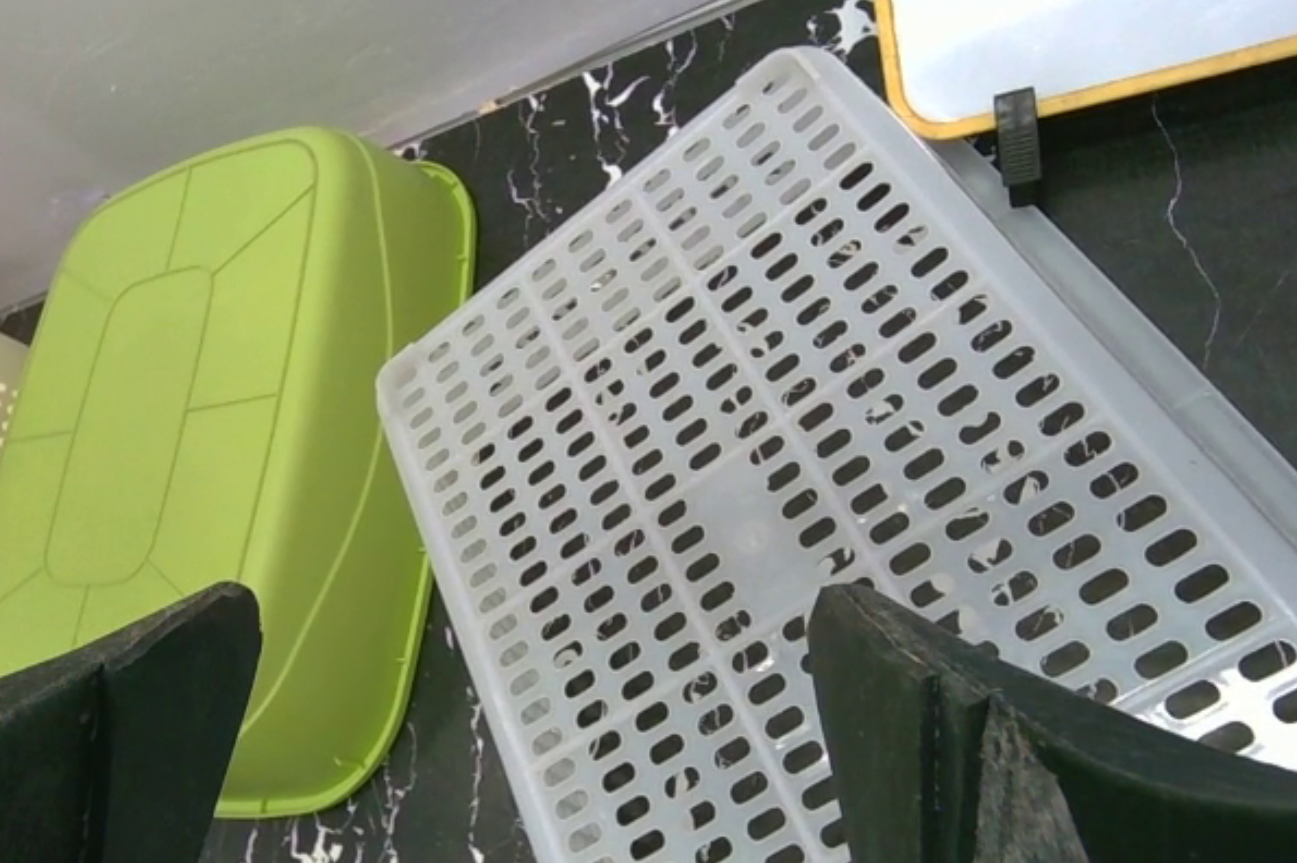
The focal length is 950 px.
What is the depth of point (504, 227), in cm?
48.3
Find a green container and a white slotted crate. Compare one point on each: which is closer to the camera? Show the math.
Green container: pixel (192, 473), depth: about 42.1 cm
White slotted crate: pixel (777, 395), depth: about 26.3 cm
Depths: 26.3 < 42.1
Answer: white slotted crate
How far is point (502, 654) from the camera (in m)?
0.283
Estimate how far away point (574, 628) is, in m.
0.273
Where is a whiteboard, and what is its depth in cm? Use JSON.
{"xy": [1099, 31], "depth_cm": 31.2}
